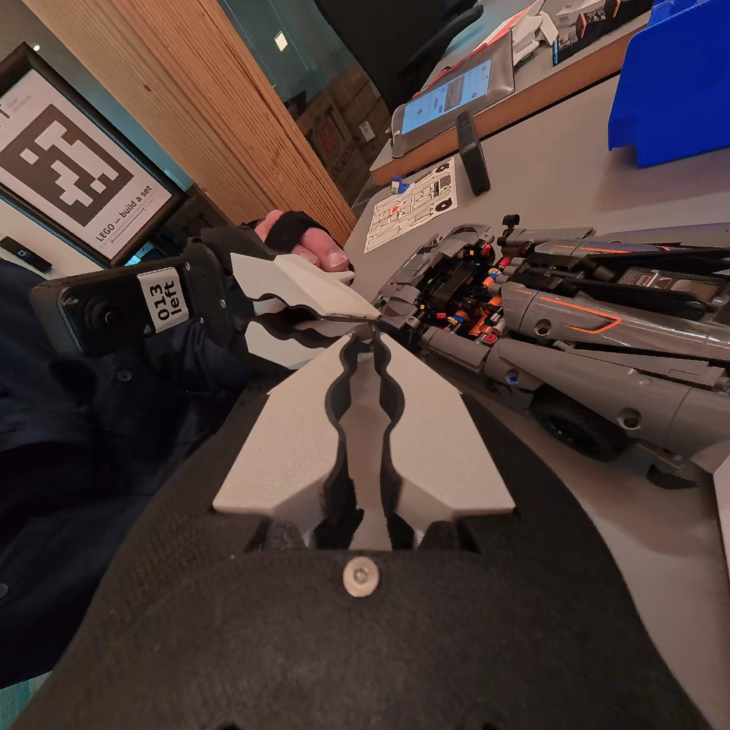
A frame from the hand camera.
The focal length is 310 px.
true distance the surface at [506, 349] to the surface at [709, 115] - 24 centimetres
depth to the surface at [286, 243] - 19 centimetres
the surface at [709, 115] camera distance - 22 centimetres
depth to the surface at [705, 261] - 13 centimetres
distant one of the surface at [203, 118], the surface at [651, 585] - The surface at [203, 118]
